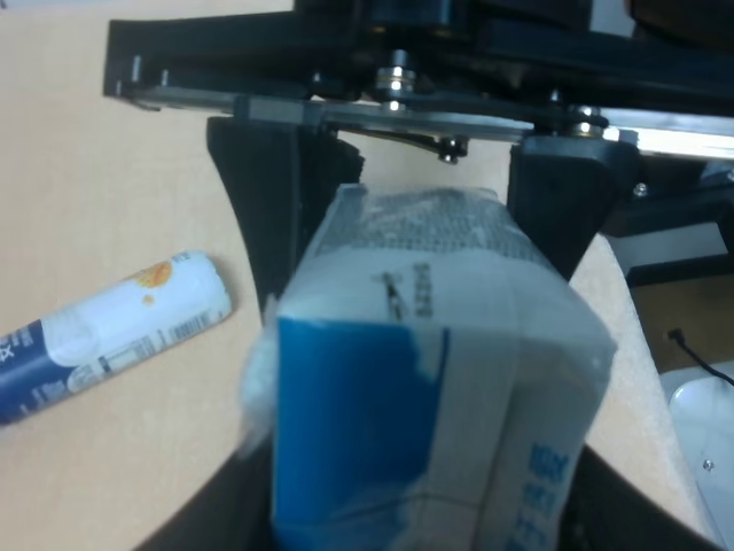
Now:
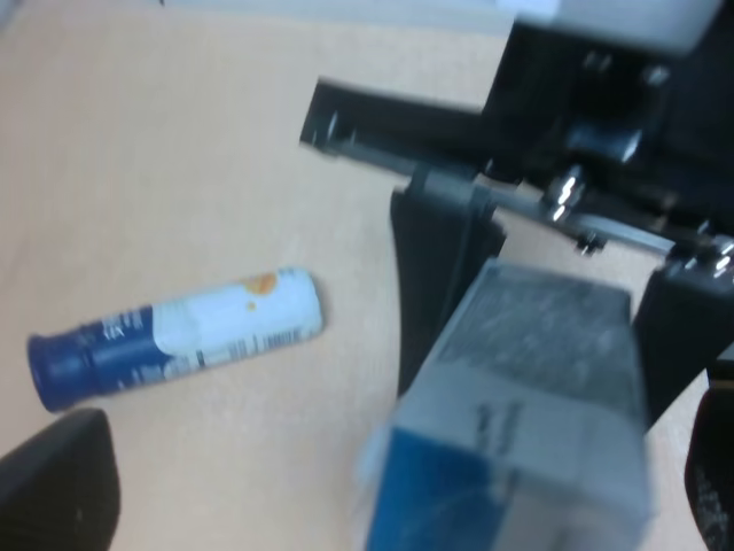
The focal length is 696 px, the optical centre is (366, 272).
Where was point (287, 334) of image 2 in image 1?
[194, 321]
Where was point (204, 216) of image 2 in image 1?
[86, 215]
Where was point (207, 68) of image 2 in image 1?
[62, 58]
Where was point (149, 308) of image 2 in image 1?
[38, 322]
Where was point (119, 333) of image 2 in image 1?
[8, 354]
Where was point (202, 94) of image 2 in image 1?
[62, 87]
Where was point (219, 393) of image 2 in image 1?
[134, 395]
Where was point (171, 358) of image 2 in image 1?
[72, 370]
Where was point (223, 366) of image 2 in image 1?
[132, 368]
